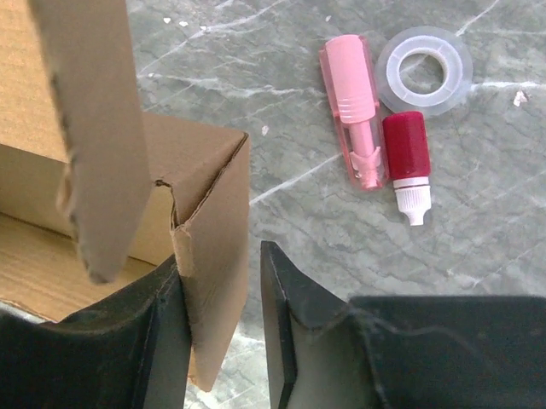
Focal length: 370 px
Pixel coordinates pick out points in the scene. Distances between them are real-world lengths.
The vector from the spot at (198,165) to the spot at (138,317) has a length of 57 mm.
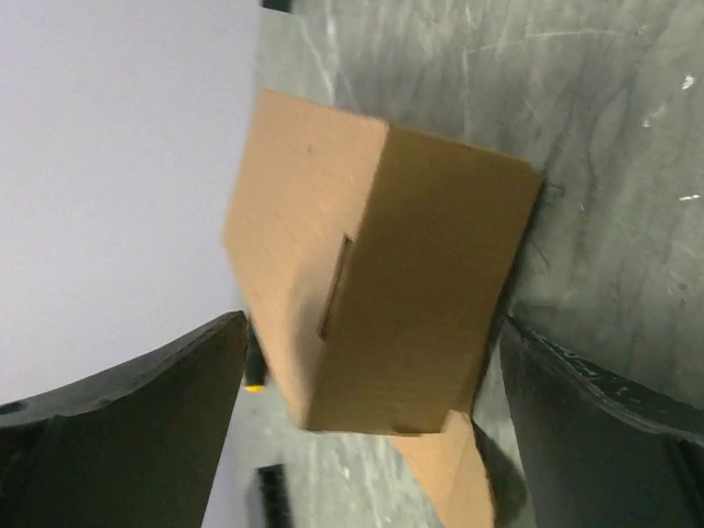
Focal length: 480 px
The vector from the spot at (429,283) to the spot at (204,86) has a length of 520 mm.
